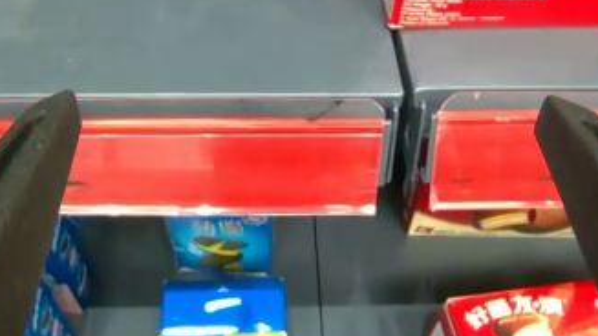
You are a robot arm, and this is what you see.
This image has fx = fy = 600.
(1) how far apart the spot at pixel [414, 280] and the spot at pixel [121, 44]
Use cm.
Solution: About 46.1 cm.
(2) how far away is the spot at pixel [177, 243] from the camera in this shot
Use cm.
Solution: It's about 57.3 cm away.
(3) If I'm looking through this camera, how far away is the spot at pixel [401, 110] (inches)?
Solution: Its depth is about 9.1 in.
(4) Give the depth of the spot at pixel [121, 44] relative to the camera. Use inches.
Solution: Its depth is about 9.3 in.
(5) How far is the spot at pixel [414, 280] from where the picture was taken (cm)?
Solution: Depth: 62.4 cm.
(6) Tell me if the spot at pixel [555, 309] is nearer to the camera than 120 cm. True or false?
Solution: True
